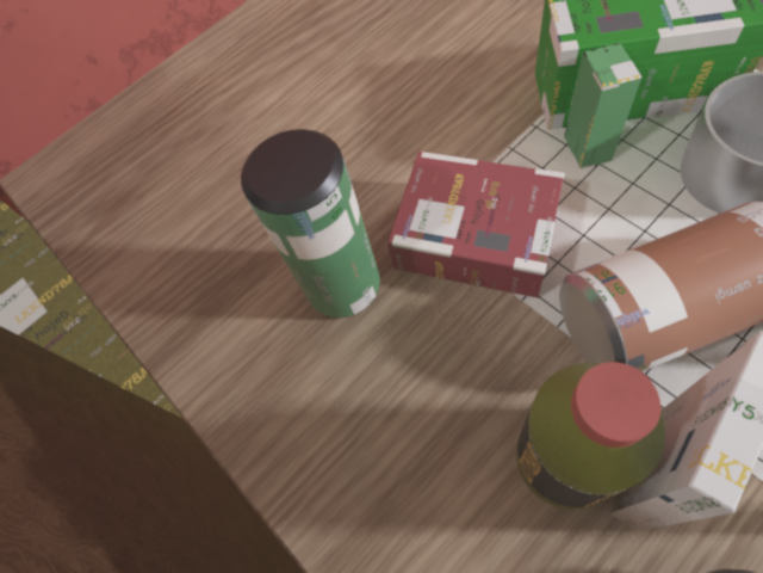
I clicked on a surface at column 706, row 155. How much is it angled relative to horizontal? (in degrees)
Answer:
89°
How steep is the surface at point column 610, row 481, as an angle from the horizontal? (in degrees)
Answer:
59°
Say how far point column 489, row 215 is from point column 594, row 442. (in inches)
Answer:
6.9 inches
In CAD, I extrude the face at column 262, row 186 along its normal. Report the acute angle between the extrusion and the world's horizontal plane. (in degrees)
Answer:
90°
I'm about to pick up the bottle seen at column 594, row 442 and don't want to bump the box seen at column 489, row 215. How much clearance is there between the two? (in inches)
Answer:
2.9 inches
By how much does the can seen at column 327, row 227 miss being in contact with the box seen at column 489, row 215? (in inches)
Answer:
0.4 inches
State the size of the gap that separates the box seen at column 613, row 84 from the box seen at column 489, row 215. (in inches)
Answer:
1.4 inches
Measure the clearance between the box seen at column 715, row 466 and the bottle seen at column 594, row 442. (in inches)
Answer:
0.2 inches
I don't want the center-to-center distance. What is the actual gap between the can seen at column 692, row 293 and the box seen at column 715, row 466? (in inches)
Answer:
0.7 inches
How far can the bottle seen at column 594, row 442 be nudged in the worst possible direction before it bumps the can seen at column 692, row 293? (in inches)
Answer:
0.7 inches
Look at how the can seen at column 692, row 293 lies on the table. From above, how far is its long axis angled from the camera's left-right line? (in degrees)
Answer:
20°
